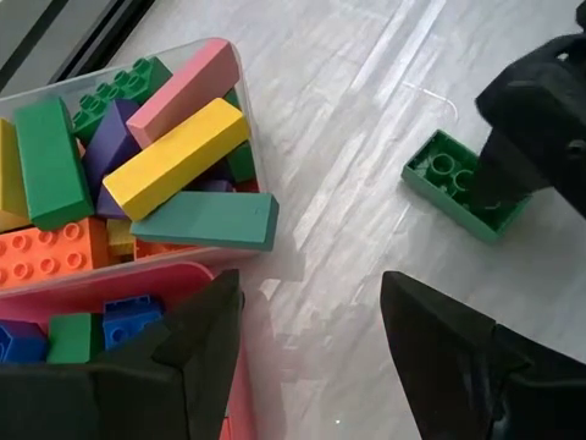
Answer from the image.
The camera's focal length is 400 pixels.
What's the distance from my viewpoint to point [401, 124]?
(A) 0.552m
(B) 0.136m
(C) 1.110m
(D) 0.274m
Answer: (D) 0.274m
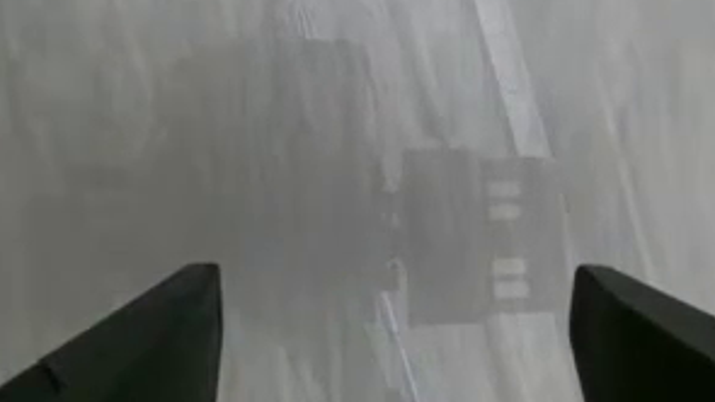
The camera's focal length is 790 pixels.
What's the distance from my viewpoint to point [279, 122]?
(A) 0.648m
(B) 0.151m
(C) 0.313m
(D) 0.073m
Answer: (B) 0.151m
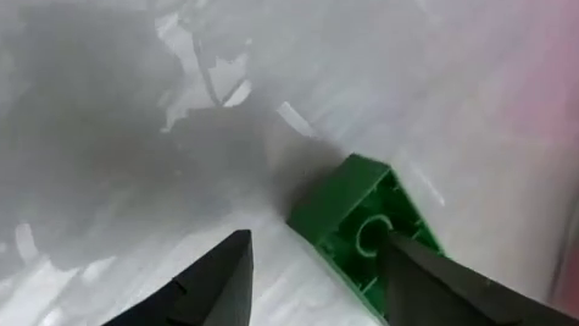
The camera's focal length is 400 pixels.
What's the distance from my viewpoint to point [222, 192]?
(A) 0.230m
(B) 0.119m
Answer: (B) 0.119m
